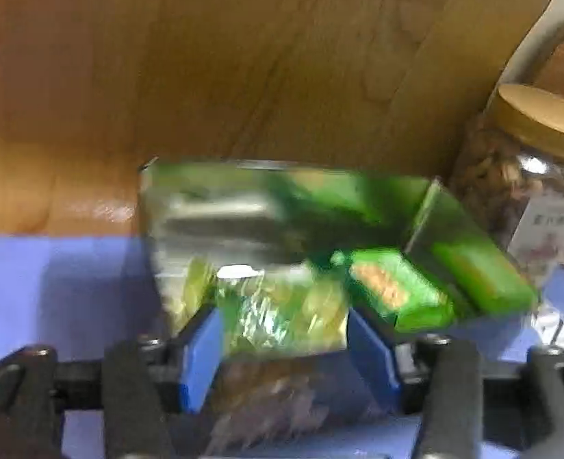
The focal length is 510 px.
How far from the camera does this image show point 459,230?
315mm

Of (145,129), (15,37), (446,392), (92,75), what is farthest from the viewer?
(145,129)

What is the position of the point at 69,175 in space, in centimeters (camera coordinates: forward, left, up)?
(31.0, 13.8, 3.4)

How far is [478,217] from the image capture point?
348 millimetres

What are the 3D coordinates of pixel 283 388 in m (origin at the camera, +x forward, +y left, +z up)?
(0.196, -0.001, -0.063)

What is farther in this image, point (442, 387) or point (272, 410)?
point (272, 410)

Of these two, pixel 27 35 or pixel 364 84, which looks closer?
pixel 27 35

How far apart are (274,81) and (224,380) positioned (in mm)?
199

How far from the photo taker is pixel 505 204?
32.5cm

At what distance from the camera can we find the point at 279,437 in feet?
0.740

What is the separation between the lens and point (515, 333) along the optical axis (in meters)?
0.255

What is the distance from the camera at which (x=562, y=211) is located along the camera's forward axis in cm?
32.3

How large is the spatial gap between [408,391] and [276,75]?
0.818 ft

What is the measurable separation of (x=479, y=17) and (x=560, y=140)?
10.2 centimetres

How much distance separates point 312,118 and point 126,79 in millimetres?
128

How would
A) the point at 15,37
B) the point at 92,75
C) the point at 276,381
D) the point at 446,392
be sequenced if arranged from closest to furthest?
the point at 446,392, the point at 276,381, the point at 15,37, the point at 92,75

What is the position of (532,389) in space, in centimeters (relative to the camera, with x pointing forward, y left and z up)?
(8.2, -4.6, -3.0)

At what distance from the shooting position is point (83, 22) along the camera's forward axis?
248 mm

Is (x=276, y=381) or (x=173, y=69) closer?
(x=276, y=381)

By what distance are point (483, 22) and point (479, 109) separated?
80mm

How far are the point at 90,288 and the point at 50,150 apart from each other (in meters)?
0.094

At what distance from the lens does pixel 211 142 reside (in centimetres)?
33.2

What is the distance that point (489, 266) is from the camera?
0.952 ft
